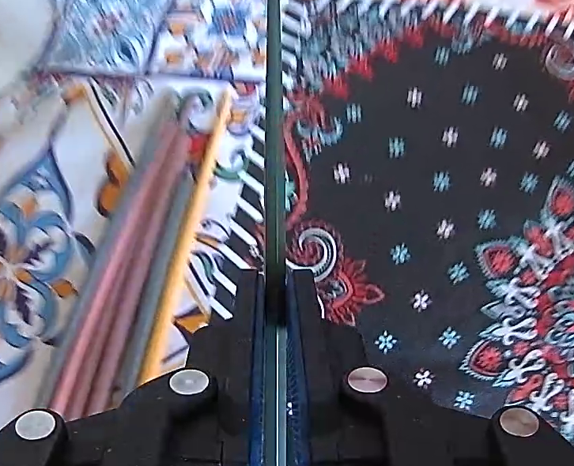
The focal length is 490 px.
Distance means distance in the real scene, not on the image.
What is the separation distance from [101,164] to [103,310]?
0.065 m

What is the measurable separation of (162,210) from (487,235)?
12.4 cm

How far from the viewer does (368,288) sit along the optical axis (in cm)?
17.1

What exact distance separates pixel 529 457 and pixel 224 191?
0.495 feet

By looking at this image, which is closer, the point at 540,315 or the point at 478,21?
the point at 540,315

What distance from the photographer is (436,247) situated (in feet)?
0.561

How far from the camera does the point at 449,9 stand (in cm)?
19.9

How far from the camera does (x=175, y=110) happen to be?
20.2 centimetres

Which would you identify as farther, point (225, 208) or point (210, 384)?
point (225, 208)

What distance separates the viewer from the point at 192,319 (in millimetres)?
177

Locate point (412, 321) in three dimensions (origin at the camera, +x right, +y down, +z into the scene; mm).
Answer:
(44, 32, 165)

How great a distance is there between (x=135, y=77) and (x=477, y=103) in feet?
0.505

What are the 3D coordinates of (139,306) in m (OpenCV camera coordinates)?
(-0.055, 0.029, 0.177)

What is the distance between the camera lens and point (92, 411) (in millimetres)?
168

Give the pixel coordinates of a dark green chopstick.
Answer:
(275, 118)

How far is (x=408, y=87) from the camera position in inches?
7.50

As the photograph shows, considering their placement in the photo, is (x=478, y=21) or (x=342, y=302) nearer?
(x=342, y=302)

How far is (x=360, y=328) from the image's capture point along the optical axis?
0.167m
